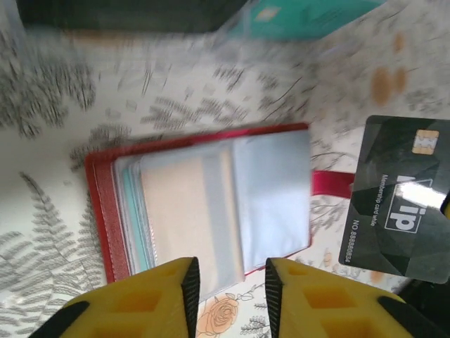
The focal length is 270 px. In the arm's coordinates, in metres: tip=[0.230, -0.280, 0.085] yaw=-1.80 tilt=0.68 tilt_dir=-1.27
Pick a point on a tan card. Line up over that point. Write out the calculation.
Tan card: at (178, 212)
Spot straight below the gripper: (162, 221)
Error right in the picture ≈ 0.010 m
Error up in the picture ≈ 0.003 m
Picture right, in the arm's axes = (cos(yaw), sin(yaw)) = (cos(-1.80), sin(-1.80)) = (-0.227, -0.974)
Picture up, in the arm's axes = (-sin(yaw), cos(yaw)) = (0.974, -0.227)
Move = error right · picture right + error up · picture up = 0.010 · (-0.227, -0.974) + 0.003 · (0.974, -0.227) = (0.001, -0.010) m
Target = tip + move = (0.230, -0.280) + (0.001, -0.010) = (0.231, -0.290) m
Distance to move = √(0.001² + (-0.010)²) = 0.010 m
Lined up to begin with (within 0.02 m)? 0.010 < 0.02, so yes
